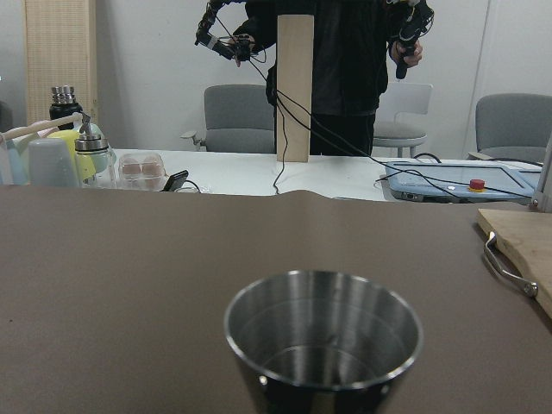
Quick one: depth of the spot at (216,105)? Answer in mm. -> 2269
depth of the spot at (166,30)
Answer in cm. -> 230.6
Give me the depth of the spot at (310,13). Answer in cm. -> 104.4
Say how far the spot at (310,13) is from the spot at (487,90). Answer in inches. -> 65.3
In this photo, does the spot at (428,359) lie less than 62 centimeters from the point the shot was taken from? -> Yes.
